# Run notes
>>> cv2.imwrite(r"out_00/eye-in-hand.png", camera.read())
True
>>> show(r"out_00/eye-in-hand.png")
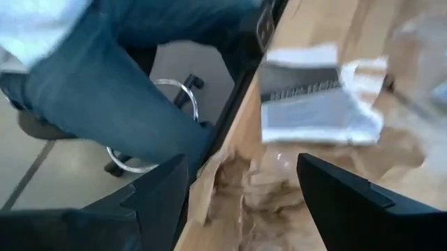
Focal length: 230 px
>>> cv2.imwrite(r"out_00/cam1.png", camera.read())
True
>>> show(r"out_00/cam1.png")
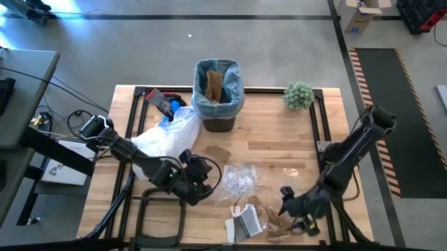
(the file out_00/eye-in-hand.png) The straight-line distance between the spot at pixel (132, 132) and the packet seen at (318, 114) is 11.8 inches.
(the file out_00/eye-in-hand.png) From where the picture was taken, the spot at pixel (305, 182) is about 3.8 inches away.
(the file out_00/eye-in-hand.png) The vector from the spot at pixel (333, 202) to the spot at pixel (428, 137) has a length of 8.3 inches.
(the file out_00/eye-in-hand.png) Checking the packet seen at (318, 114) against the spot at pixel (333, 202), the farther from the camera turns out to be the packet seen at (318, 114).
